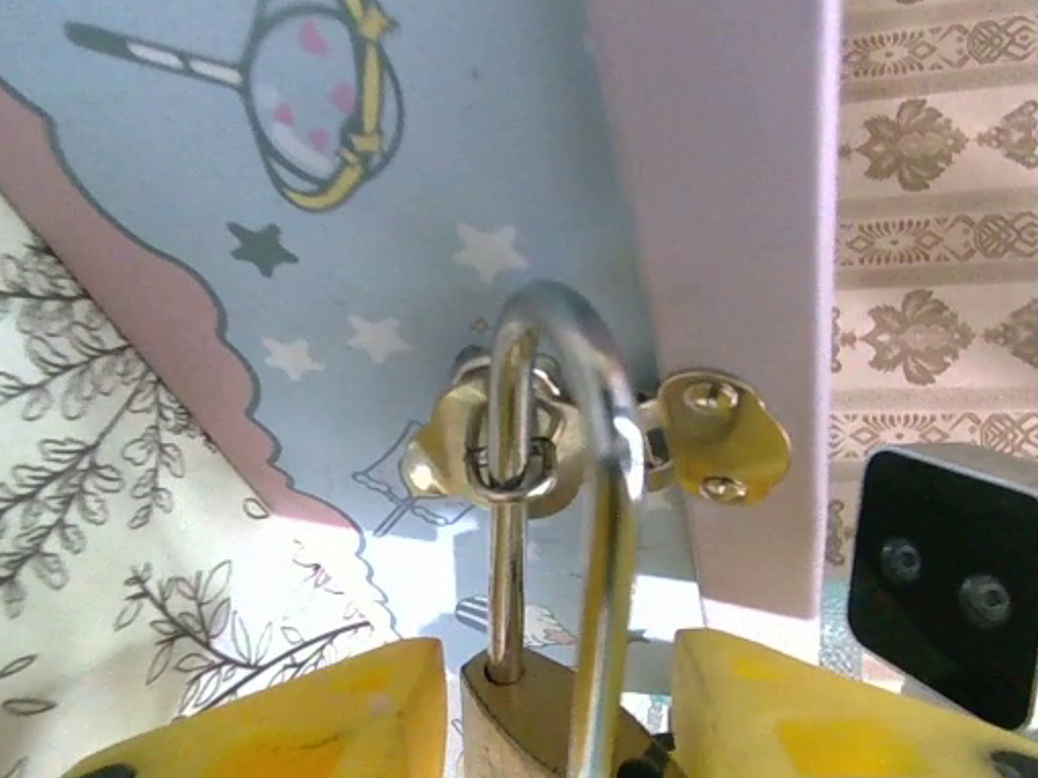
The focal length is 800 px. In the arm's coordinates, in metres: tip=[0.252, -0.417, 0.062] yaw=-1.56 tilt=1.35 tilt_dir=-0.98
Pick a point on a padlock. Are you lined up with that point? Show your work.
Padlock: at (522, 758)
Where the gripper would land if lowered vertically: (521, 670)
Error right in the image ≈ -0.006 m
Error up in the image ≈ -0.008 m
Image right, in the arm's axes = (cos(yaw), sin(yaw)) = (cos(-1.56), sin(-1.56)) = (0.011, -1.000)
Image up, in the arm's axes = (-sin(yaw), cos(yaw)) = (1.000, 0.011)
Move = error right × image right + error up × image up = -0.006 × (0.011, -1.000) + (-0.008) × (1.000, 0.011) = (-0.008, 0.006) m
New position = tip + move = (0.252, -0.417) + (-0.008, 0.006) = (0.244, -0.411) m
Length of the move = √((-0.008)² + 0.006²) = 0.010 m
Lined up (within 0.02 m)? 0.010 < 0.02, so yes
